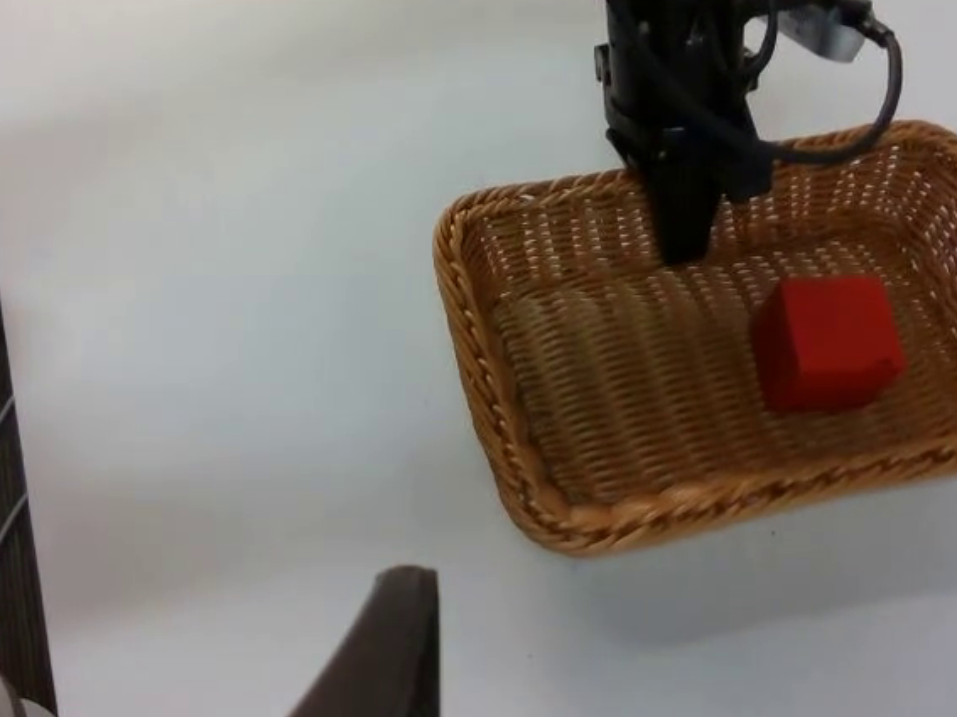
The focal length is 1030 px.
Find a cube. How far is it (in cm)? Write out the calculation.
Pixel: (826, 343)
Opposite edges: (751, 347), (900, 341)
Span in pixels = √((900 - 751)² + (347 - 341)²) = 149 px
Real span ≈ 6.9 cm
Depth = focal length × real span / span in pixels = 1030 × 6.9 / 149 = 47.7 cm
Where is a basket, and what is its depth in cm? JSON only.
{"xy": [476, 346], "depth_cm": 47.0}
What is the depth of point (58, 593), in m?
0.463
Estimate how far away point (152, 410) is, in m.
0.509
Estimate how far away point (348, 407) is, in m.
0.518
